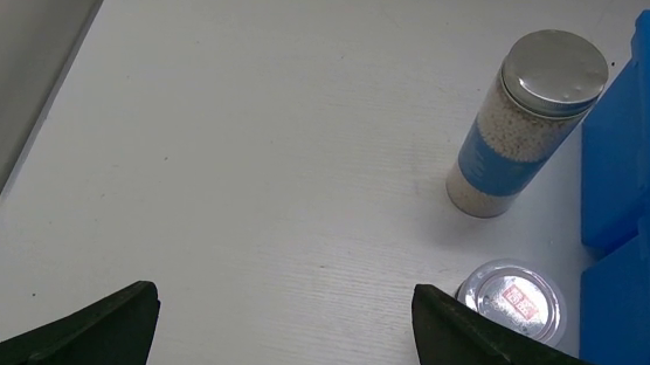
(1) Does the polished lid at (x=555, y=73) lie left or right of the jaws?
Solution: right
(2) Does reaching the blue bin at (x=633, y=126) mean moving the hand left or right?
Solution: right
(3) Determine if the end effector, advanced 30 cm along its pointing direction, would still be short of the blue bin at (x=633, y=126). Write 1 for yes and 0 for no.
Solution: 0
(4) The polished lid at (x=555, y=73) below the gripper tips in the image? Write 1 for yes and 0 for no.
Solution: 0
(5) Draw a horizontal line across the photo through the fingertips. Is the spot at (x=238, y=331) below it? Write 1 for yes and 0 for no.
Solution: 1
